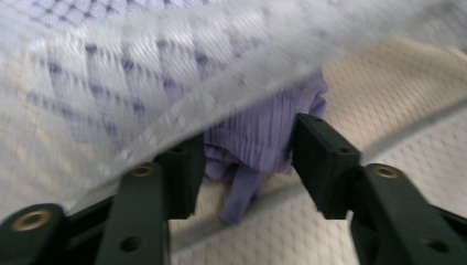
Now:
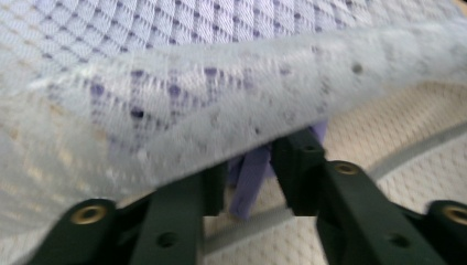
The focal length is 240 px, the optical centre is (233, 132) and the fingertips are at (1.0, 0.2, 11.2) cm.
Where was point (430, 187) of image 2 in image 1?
[420, 167]
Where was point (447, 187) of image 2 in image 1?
[436, 166]
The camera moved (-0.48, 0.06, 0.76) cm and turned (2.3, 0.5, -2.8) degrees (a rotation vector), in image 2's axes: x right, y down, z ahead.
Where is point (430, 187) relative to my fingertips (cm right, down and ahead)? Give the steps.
In image 1: (420, 167)
Lens distortion: small
With the camera's turn undone = (420, 167) rotated by (-2.3, -0.5, 2.8) degrees = (416, 186)
Shift in x = 416 - 430 = -14 px
Pixels from centre = 416 - 233 = 183 px
Depth = (focal length × move right - pixels from centre × move ahead) / shift = (240 × (-0.48) - 183 × 0.76) / (-14) = (-115.2 - 139.08) / (-14) = -254.28 / (-14) = 18.2 cm
Right of the camera ≈ 15.1 cm
Down from the camera ≈ 4.1 cm
Offset = (right, down, depth) - fingertips = (15.1, 4.1, 18.2) - (1.0, 0.2, 11.2) = (14.1, 3.9, 7.0) cm
Is that point where the fingertips would close? no
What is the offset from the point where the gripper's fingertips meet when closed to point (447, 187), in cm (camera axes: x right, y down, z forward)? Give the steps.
In image 1: (436, 166)
Lens distortion: small
With the camera's turn undone = (436, 166) rotated by (-2.3, -0.5, 2.8) degrees = (432, 185)
Shift in x = 432 - 447 = -15 px
Pixels from centre = 432 - 233 = 199 px
Depth = (focal length × move right - pixels from centre × move ahead) / shift = (240 × (-0.48) - 199 × 0.76) / (-15) = (-115.2 - 151.24) / (-15) = -266.44 / (-15) = 17.8 cm
Right of the camera ≈ 16.1 cm
Down from the camera ≈ 4.1 cm
Offset = (right, down, depth) - fingertips = (16.1, 4.1, 17.8) - (1.0, 0.2, 11.2) = (15.1, 3.9, 6.6) cm
Is that point where the fingertips would close? no
